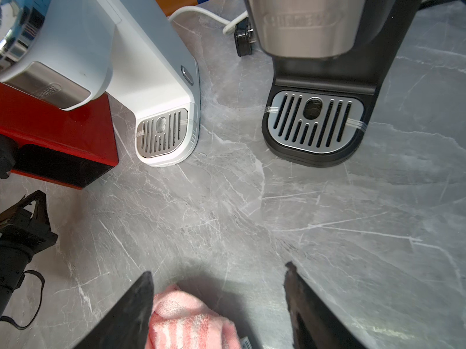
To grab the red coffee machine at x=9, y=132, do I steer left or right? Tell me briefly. Left.
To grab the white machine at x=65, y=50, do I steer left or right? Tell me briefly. Left.
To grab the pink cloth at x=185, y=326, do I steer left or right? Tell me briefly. Left.
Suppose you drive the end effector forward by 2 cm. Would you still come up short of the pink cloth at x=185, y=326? Yes.
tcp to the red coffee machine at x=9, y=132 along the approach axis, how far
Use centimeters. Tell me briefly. The red coffee machine at x=9, y=132: 17.2 cm.
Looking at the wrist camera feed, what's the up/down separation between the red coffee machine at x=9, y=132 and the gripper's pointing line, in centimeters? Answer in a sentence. Nudge it 1.8 cm up.
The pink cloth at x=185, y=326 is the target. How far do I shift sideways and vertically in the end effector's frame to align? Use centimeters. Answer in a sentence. Move the gripper 3.6 cm left and 14.3 cm down.
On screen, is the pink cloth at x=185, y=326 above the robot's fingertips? No.
